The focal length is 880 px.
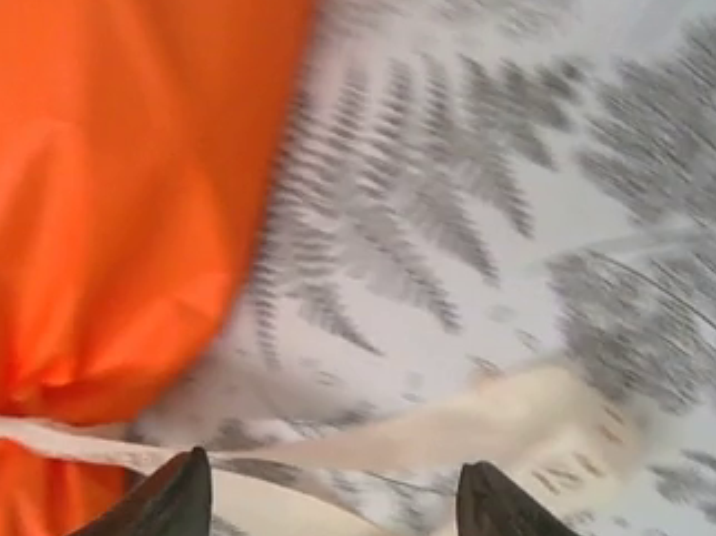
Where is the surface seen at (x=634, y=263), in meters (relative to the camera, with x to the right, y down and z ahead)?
(0.078, -0.001, 0.251)

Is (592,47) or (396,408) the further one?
(396,408)

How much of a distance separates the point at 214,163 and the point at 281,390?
8.3cm

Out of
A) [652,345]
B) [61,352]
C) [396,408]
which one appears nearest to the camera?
[652,345]

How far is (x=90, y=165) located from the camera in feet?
0.912

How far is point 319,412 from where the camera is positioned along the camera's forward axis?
303mm

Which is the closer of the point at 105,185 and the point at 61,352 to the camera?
the point at 105,185

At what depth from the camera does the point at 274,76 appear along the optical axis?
0.298 metres

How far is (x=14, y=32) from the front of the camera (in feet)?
0.887

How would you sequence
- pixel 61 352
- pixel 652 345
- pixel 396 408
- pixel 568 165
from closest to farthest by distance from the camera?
pixel 652 345 → pixel 568 165 → pixel 396 408 → pixel 61 352

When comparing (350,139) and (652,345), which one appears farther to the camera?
(350,139)

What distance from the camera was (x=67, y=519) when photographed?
0.304 meters

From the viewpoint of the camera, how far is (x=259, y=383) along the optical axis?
0.319 metres

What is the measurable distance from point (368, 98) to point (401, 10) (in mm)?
31

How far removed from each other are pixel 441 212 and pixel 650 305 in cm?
7.3

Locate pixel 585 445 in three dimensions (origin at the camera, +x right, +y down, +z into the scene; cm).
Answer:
(6.6, 5.2, 25.1)

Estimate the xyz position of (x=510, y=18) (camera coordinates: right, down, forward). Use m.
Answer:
(0.047, -0.076, 0.281)

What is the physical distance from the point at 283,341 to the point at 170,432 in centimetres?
6.6

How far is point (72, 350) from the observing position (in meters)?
0.308

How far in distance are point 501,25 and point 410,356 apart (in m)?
0.108

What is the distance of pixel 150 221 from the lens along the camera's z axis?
0.293 metres

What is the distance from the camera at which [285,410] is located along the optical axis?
0.310m

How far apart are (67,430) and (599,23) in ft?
0.710
